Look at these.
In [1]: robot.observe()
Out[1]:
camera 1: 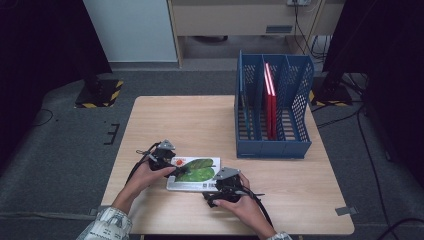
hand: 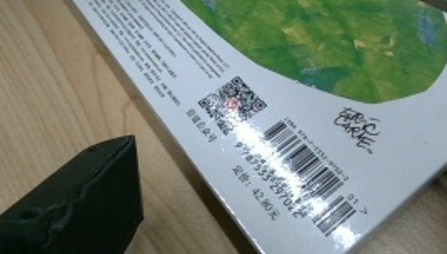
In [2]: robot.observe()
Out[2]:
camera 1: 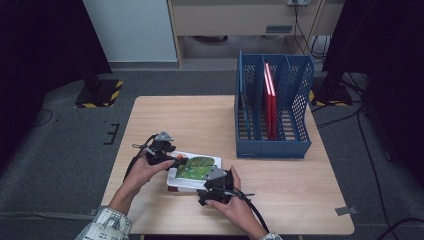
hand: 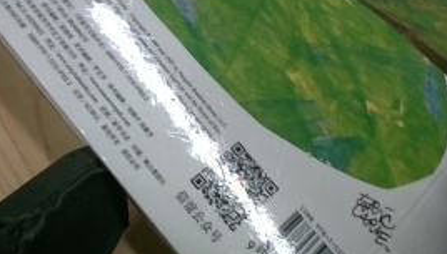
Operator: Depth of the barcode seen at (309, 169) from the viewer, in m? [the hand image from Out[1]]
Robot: about 0.083 metres
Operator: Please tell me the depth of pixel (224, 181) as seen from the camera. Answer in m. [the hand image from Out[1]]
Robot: about 0.088 metres
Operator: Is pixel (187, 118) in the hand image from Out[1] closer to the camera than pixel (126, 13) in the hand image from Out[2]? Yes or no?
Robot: no
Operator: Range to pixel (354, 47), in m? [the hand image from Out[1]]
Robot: about 0.096 metres
